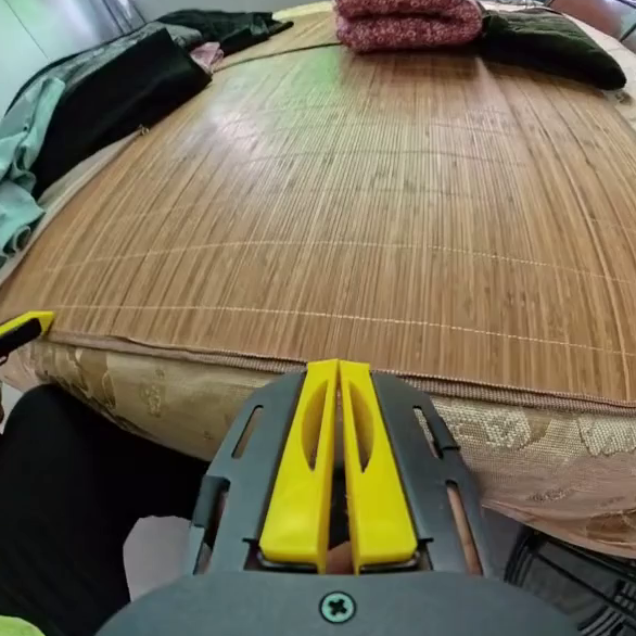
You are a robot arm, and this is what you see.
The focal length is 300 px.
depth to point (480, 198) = 0.248 m
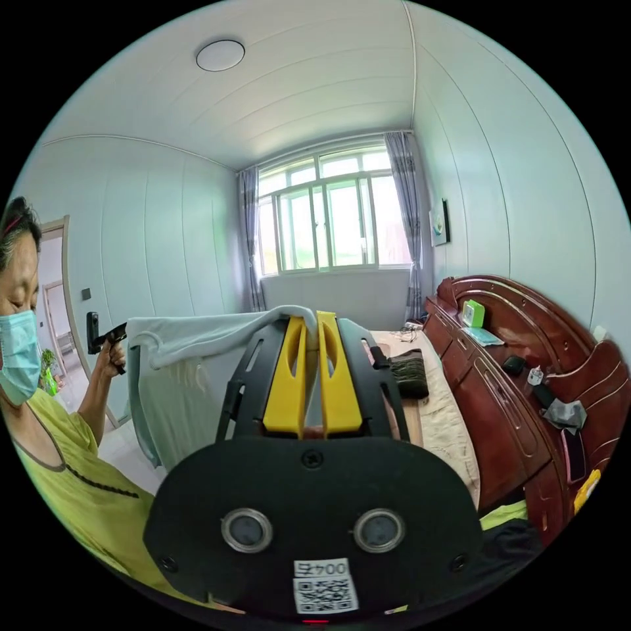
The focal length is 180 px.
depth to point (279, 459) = 0.044 m
